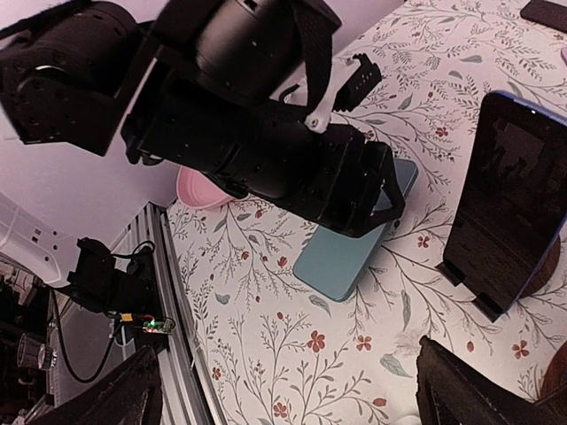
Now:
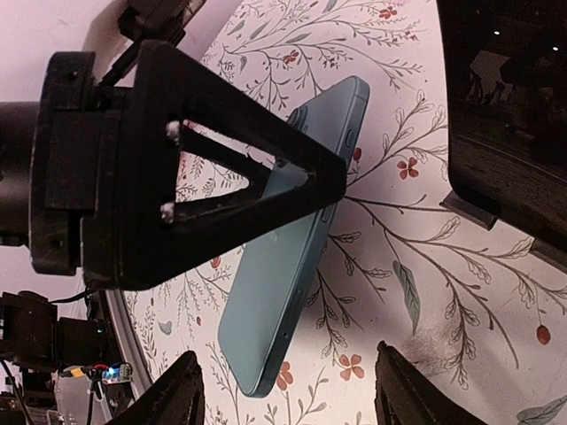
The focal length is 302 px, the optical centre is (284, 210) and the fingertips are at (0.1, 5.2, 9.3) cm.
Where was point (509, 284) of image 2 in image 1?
[459, 316]
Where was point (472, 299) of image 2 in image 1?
[438, 319]
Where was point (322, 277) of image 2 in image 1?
[359, 289]
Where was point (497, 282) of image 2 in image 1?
[453, 313]
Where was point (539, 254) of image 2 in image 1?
[475, 304]
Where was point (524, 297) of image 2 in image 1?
[464, 324]
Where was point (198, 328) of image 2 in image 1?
[255, 303]
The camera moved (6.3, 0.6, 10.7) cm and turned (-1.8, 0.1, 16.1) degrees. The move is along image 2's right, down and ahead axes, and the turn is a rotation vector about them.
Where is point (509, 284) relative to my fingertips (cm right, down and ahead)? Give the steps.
In image 1: (459, 316)
Lens distortion: too large to triangulate
Depth by eye ≈ 9.8 cm
Right of the camera ≈ 9.2 cm
Down from the camera ≈ 3.0 cm
From the fingertips = (right, down, depth) − fingertips = (9.2, 3.0, 9.8) − (0.1, 5.2, 9.3) = (9.1, -2.2, 0.5) cm
Between the fingers? no
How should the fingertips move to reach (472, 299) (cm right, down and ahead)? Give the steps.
In image 1: (438, 319)
Lens distortion: large, but it mostly cancels out here
With the camera's turn undone = (438, 319) rotated by (1.8, -0.1, -16.1) degrees = (459, 262)
Parallax in y = 262 − 299 = -37 px
Pixels from centre = 262 − 210 = 52 px
Depth = (focal length × move down − pixels from centre × move ahead) ÷ parallax = (302 × 0.6 − 52 × 10.7) ÷ (-37) = (181.2 − 556.4) ÷ (-37) = -375.2 ÷ (-37) = 10.1 cm
Right of the camera ≈ 7.5 cm
Down from the camera ≈ 3.6 cm
From the fingertips = (right, down, depth) − fingertips = (7.5, 3.6, 10.1) − (0.1, 5.2, 9.3) = (7.4, -1.6, 0.8) cm
Between the fingers? no
